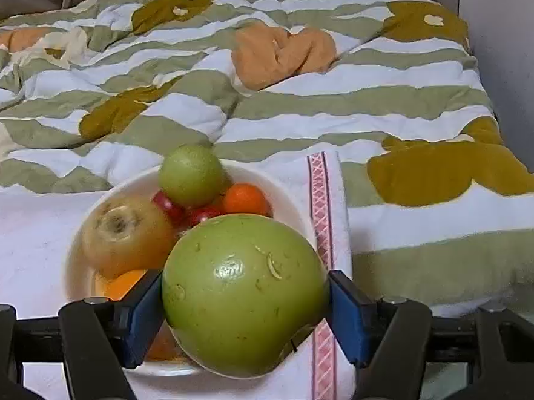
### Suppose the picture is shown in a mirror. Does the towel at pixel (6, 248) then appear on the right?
Yes.

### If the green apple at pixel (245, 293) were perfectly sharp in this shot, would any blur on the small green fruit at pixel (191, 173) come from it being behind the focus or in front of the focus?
Behind the focus.

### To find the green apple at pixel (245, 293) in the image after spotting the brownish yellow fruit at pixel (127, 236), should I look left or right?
Right.

